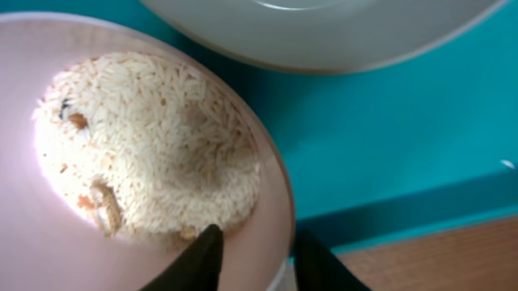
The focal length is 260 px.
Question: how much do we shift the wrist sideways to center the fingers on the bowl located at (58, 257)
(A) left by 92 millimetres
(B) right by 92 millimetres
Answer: (A) left by 92 millimetres

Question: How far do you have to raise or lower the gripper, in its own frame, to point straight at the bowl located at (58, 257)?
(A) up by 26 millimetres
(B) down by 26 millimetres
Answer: (B) down by 26 millimetres

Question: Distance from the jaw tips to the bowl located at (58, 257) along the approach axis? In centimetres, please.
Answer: 1.4 centimetres.

